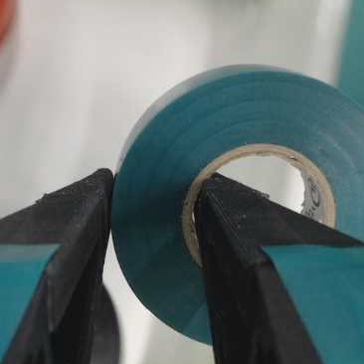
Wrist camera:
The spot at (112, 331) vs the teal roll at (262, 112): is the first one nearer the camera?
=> no
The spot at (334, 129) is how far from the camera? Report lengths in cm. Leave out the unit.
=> 13.4
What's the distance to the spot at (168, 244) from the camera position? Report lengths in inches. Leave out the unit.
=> 5.4
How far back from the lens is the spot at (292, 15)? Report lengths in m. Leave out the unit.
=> 0.240
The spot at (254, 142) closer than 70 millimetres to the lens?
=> no
